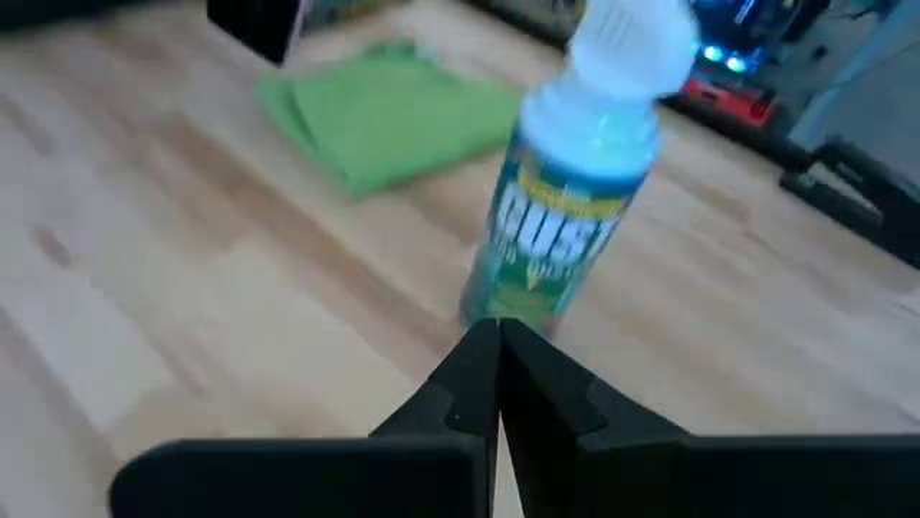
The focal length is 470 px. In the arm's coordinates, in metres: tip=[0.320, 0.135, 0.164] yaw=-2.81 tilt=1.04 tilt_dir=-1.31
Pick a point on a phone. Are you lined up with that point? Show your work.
Phone: pixel (263, 22)
Spot straight below the gripper: (440, 506)
Gap right in the image ≈ -0.152 m
Gap up in the image ≈ 0.314 m
Image right, in the arm's axes = (cos(yaw), sin(yaw)) = (cos(-2.81), sin(-2.81)) = (-0.946, -0.326)
Image up, in the arm's axes = (-sin(yaw), cos(yaw)) = (0.326, -0.946)
Move = gap right × image right + gap up × image up = -0.152 × (-0.946, -0.326) + 0.314 × (0.326, -0.946) = (0.246, -0.247) m
New position = tip + move = (0.320, 0.135) + (0.246, -0.247) = (0.566, -0.112) m
Length of the move = √(0.246² + (-0.247)²) = 0.349 m
Lined up (within 0.02 m)? 0.349 ≥ 0.02, so no
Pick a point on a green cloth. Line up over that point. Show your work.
Green cloth: pixel (384, 117)
Spot straight below the gripper: (440, 506)
Gap right in the image ≈ -0.060 m
Gap up in the image ≈ 0.306 m
Image right, in the arm's axes = (cos(yaw), sin(yaw)) = (cos(-2.81), sin(-2.81)) = (-0.946, -0.326)
Image up, in the arm's axes = (-sin(yaw), cos(yaw)) = (0.326, -0.946)
Move = gap right × image right + gap up × image up = -0.060 × (-0.946, -0.326) + 0.306 × (0.326, -0.946) = (0.157, -0.270) m
New position = tip + move = (0.320, 0.135) + (0.157, -0.270) = (0.477, -0.135) m
Length of the move = √(0.157² + (-0.270)²) = 0.312 m
Lined up already (within 0.02 m)? 0.312 ≥ 0.02, so no
